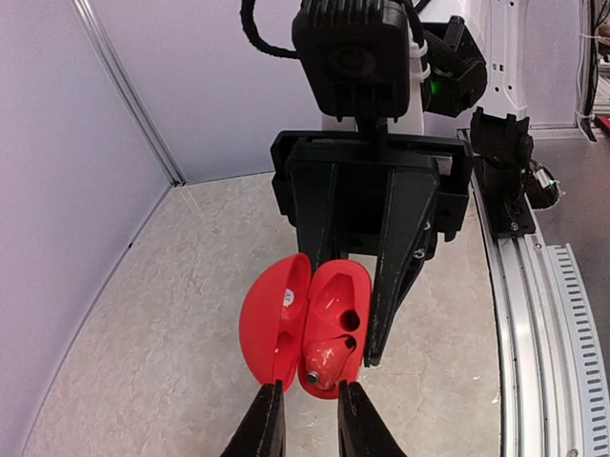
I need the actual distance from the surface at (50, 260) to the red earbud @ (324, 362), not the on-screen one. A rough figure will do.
67 cm.
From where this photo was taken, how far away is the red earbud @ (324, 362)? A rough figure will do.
10 cm.
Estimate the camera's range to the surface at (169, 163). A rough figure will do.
86 cm.
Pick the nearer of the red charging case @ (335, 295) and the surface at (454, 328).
The red charging case @ (335, 295).
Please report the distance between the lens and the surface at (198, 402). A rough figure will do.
38 cm.
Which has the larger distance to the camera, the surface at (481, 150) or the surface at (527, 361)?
The surface at (481, 150).
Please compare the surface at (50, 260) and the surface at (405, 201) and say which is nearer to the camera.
The surface at (405, 201).
